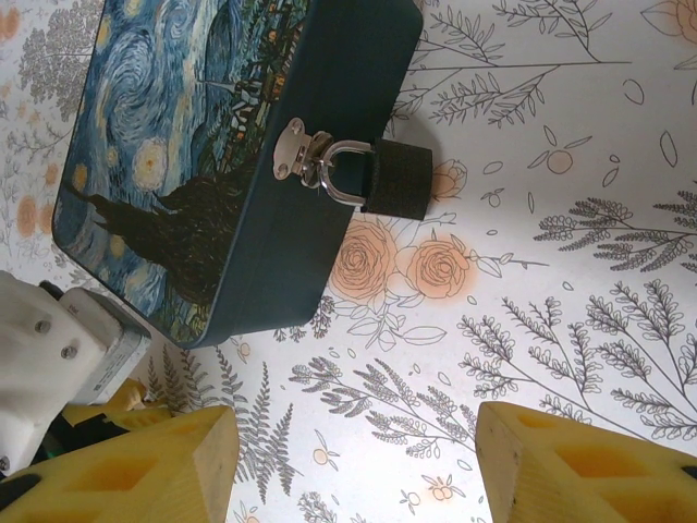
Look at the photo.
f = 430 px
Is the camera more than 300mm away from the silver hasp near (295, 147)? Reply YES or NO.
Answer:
NO
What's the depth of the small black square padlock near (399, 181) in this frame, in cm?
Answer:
17.9
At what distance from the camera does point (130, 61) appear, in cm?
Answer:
18.7
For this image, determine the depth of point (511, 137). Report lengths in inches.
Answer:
6.9
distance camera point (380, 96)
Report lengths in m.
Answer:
0.191
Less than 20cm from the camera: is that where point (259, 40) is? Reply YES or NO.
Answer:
YES
